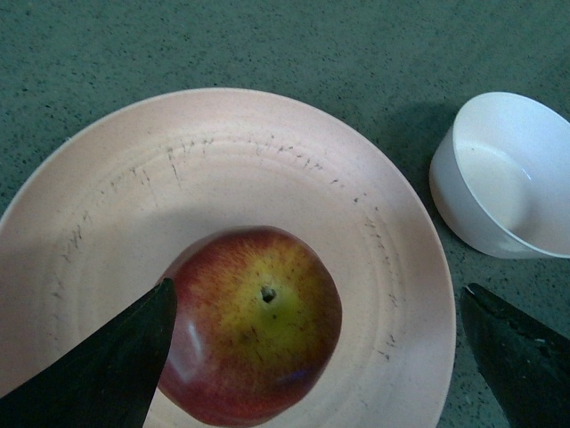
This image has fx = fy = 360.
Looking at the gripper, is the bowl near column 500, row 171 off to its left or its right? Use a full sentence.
To reach the bowl near column 500, row 171, the hand has to go right.
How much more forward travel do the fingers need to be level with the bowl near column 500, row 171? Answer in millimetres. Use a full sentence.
The remaining forward travel before the fingers are even with the bowl near column 500, row 171 is 178 mm.
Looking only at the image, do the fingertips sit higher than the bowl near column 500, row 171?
No.
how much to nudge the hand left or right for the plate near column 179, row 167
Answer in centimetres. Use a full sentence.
The left-right offset of the plate near column 179, row 167 with respect to the end effector is 7.1 cm to the left.
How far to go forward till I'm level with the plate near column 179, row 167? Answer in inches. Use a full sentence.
In the gripper's forward direction, the gap from the tips to the plate near column 179, row 167 measures 4.7 in.
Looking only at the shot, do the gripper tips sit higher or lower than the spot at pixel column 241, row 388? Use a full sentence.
In the shot, the gripper tips appear higher than the spot at pixel column 241, row 388.
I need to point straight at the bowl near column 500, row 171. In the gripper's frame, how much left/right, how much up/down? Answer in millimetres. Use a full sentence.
To line the gripper up with the bowl near column 500, row 171 in its own frame, it should move 159 mm to the right and 36 mm down.
